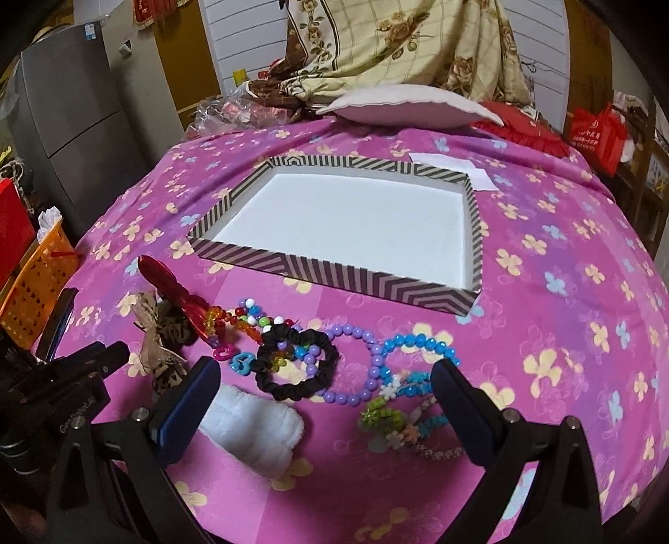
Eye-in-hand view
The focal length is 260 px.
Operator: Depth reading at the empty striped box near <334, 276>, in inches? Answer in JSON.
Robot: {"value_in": 9.1}
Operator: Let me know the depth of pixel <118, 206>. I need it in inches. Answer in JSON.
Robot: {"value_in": 21.2}
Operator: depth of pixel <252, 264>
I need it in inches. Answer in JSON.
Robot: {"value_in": 10.6}
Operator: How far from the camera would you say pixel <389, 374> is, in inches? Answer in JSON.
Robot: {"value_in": 7.2}
